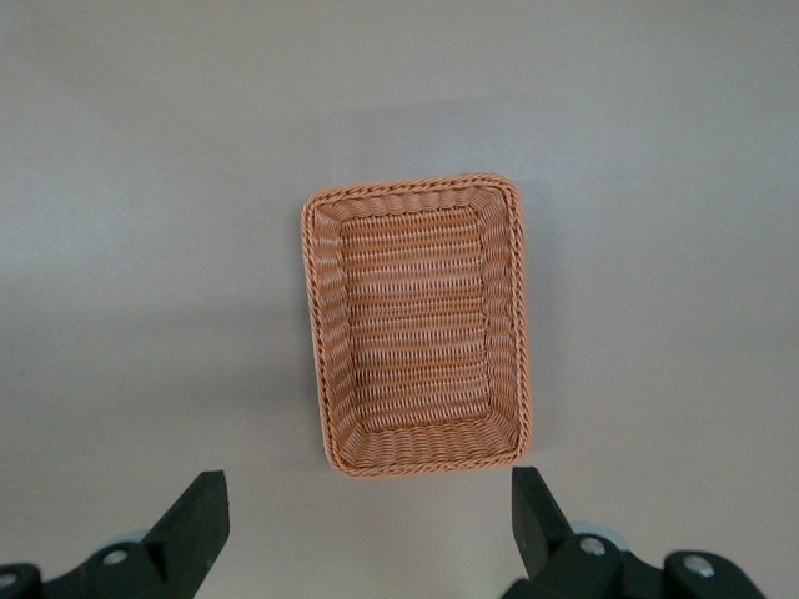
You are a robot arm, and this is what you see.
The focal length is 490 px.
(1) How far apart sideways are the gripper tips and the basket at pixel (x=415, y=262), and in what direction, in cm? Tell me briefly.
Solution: I'd say 3.0 cm to the right.
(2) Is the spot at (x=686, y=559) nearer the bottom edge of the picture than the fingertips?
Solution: Yes.
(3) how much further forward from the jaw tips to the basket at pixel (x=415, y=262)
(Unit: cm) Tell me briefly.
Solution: 43.7 cm from the fingertips.
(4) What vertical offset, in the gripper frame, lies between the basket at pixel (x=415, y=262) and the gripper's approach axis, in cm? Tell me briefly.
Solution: Roughly 5.7 cm up.
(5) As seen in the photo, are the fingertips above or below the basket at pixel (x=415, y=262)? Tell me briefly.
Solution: In the photo, the fingertips are below the basket at pixel (x=415, y=262).
